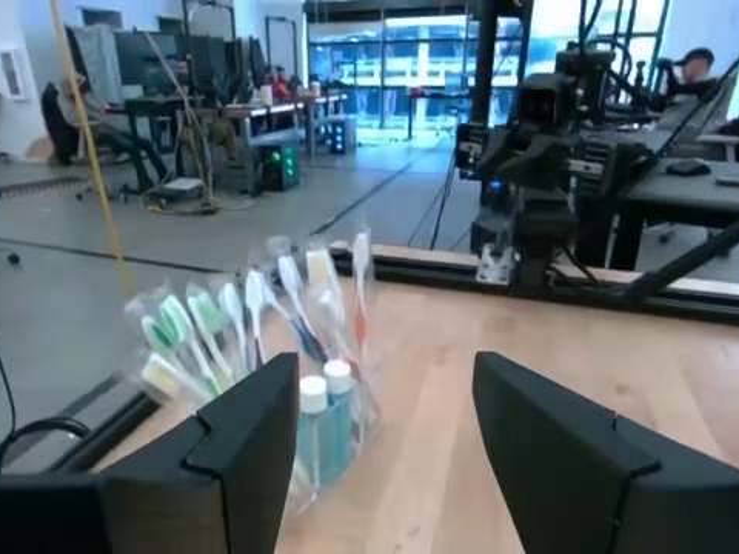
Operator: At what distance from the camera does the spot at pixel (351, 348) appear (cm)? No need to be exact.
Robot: 45 cm
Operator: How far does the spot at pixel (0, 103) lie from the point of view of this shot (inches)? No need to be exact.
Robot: 194 in
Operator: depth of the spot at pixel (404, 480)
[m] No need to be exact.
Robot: 0.43 m
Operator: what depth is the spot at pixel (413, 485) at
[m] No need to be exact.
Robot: 0.42 m
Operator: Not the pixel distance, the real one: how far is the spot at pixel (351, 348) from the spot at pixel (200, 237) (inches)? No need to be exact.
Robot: 134 in
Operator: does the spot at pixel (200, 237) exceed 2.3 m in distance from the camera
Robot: Yes
